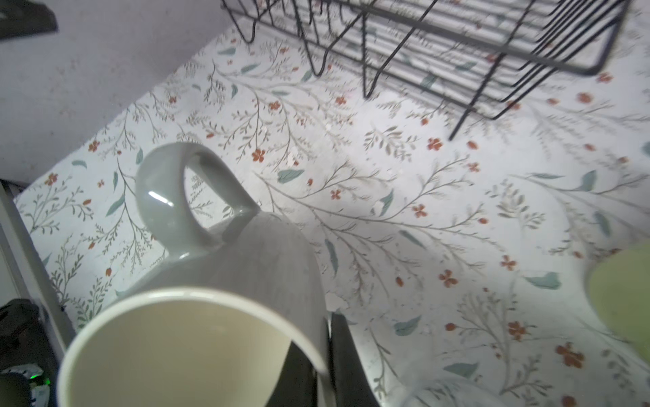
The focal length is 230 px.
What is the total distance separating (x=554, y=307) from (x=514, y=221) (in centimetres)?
6.9

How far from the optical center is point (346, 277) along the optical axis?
21.3 centimetres

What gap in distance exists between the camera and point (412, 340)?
18.8cm

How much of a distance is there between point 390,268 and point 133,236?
0.282 meters

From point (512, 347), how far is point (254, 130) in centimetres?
32.8

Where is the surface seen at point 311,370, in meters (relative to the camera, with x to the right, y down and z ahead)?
(-0.003, 0.048, 0.067)

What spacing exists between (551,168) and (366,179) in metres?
0.186

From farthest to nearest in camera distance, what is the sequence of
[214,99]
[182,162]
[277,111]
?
1. [214,99]
2. [277,111]
3. [182,162]

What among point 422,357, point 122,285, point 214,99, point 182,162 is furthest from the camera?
point 214,99

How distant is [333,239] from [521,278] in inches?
6.52

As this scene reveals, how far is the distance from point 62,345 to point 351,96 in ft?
1.282

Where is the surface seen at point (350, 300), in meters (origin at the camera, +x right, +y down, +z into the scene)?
(0.025, 0.087, 0.205)

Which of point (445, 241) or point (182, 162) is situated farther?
point (445, 241)

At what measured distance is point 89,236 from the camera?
0.868 ft

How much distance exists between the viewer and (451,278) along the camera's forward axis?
7.95 inches

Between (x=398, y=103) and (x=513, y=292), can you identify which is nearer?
(x=513, y=292)

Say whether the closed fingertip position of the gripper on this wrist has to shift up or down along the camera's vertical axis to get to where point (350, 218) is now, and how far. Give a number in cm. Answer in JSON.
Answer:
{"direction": "up", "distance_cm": 3.0}

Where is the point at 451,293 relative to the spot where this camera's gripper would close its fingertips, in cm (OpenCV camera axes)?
(11.3, 2.8, 10.3)

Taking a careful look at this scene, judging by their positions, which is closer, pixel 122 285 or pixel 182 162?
pixel 182 162

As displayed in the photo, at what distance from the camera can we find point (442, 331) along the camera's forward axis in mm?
188

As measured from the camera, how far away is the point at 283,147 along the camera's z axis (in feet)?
0.923

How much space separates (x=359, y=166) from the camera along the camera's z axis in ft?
0.846

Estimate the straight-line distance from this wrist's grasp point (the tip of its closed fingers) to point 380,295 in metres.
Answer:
0.125

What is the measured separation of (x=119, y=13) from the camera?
340 millimetres

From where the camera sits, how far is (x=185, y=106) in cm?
33.1

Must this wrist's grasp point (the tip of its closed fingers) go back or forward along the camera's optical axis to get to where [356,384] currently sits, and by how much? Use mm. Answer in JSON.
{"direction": "back", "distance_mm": 35}

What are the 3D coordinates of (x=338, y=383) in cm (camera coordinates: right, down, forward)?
(0.4, 4.6, 6.1)
